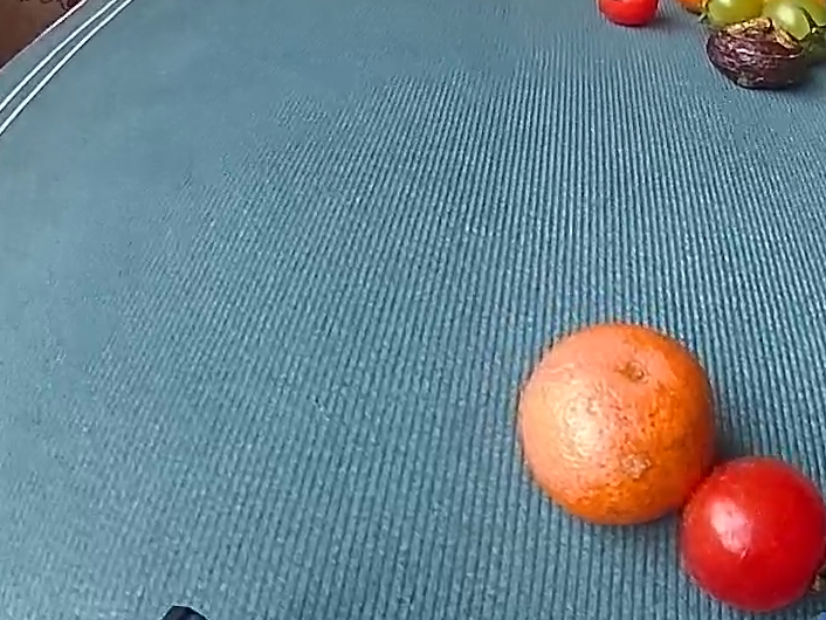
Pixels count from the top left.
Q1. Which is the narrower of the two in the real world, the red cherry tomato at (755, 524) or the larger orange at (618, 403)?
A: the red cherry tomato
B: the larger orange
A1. A: the red cherry tomato

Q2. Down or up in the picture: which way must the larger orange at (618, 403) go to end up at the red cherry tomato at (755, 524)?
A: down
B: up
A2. A: down

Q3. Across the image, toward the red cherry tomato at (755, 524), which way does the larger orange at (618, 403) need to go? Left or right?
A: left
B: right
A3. B: right

